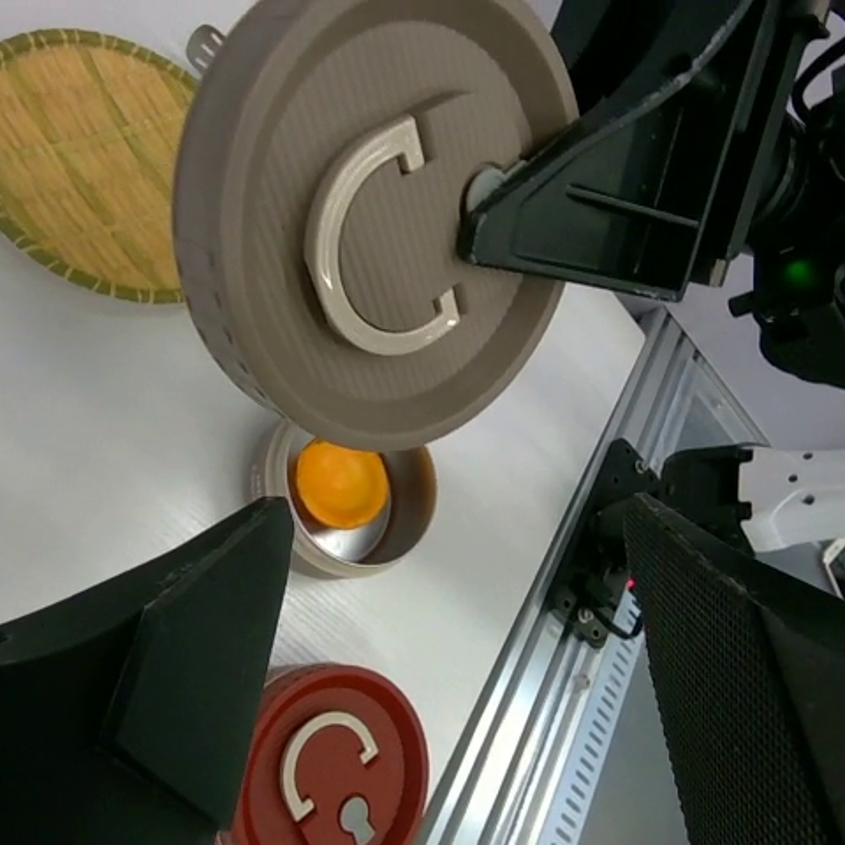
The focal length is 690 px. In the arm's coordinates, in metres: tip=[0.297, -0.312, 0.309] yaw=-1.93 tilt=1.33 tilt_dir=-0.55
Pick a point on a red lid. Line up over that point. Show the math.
Red lid: pixel (338, 752)
Where the gripper would land: (126, 627)
Gap right in the picture: about 0.103 m
Gap up in the picture: about -0.061 m
Picture right, in the arm's axes = (cos(yaw), sin(yaw)) = (cos(-1.93), sin(-1.93)) = (-0.352, -0.936)
Picture up, in the arm's axes = (-sin(yaw), cos(yaw)) = (0.936, -0.352)
Move = gap right * picture right + gap up * picture up = 0.103 * (-0.352, -0.936) + (-0.061) * (0.936, -0.352) = (-0.093, -0.075) m
Goal = tip + move = (0.297, -0.312) + (-0.093, -0.075) = (0.204, -0.387) m
Distance to move = sqrt((-0.093)^2 + (-0.075)^2) = 0.119 m
Already lined up (within 0.02 m)? 0.119 >= 0.02, so no
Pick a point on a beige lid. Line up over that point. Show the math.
Beige lid: pixel (345, 118)
Where the gripper would land: (126, 627)
Gap right in the picture: about -0.036 m (measured in the arm's xy plane; from this camera angle, the point appears right of the landing spot)
Gap up in the picture: about 0.084 m
Picture right, in the arm's axes = (cos(yaw), sin(yaw)) = (cos(-1.93), sin(-1.93)) = (-0.352, -0.936)
Picture up, in the arm's axes = (-sin(yaw), cos(yaw)) = (0.936, -0.352)
Move = gap right * picture right + gap up * picture up = -0.036 * (-0.352, -0.936) + 0.084 * (0.936, -0.352) = (0.091, 0.004) m
Goal = tip + move = (0.297, -0.312) + (0.091, 0.004) = (0.388, -0.308) m
Distance to move = sqrt(0.091^2 + 0.004^2) = 0.091 m
Already lined up (within 0.02 m)? 0.091 >= 0.02, so no
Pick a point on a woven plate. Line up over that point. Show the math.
Woven plate: pixel (69, 115)
Where the gripper would land: (126, 627)
Gap right in the picture: about -0.087 m
Gap up in the picture: about 0.287 m
Picture right, in the arm's axes = (cos(yaw), sin(yaw)) = (cos(-1.93), sin(-1.93)) = (-0.352, -0.936)
Picture up, in the arm's axes = (-sin(yaw), cos(yaw)) = (0.936, -0.352)
Move = gap right * picture right + gap up * picture up = -0.087 * (-0.352, -0.936) + 0.287 * (0.936, -0.352) = (0.299, -0.020) m
Goal = tip + move = (0.297, -0.312) + (0.299, -0.020) = (0.596, -0.332) m
Distance to move = sqrt(0.299^2 + (-0.020)^2) = 0.300 m
Already lined up (within 0.02 m)? 0.300 >= 0.02, so no
